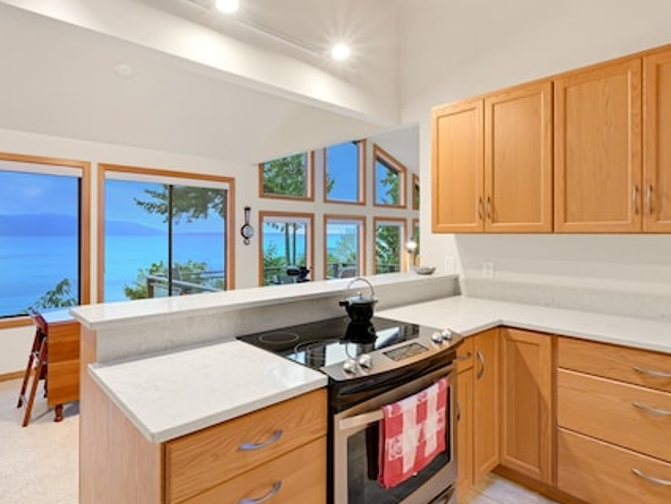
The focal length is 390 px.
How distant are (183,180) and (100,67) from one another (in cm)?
193

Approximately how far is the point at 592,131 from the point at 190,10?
238 centimetres

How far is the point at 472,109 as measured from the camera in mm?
2658

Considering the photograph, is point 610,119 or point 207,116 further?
point 207,116

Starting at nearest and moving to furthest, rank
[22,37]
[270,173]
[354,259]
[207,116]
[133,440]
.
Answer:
[133,440] < [22,37] < [207,116] < [270,173] < [354,259]

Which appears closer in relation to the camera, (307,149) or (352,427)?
(352,427)

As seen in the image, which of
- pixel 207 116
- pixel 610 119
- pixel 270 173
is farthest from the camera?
pixel 270 173

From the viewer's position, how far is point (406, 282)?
271 centimetres

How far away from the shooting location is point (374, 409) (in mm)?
1489

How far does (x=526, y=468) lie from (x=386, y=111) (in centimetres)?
273

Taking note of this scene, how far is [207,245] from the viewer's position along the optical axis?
5915 mm

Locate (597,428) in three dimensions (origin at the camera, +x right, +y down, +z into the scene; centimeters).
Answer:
(124, 83, 195)

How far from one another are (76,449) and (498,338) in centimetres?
285

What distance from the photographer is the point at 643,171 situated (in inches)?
79.6

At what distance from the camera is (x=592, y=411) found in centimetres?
196

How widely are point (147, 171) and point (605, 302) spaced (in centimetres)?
486

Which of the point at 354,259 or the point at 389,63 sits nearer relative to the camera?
the point at 389,63

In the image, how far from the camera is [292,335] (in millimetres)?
1903

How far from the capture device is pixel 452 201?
280 centimetres

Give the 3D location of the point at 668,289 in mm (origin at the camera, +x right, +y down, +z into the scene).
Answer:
(1844, 200, 2245)

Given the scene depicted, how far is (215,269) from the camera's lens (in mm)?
5957

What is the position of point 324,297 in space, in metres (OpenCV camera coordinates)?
(-0.07, 0.25, 2.22)

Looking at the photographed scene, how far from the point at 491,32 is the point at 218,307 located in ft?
8.99
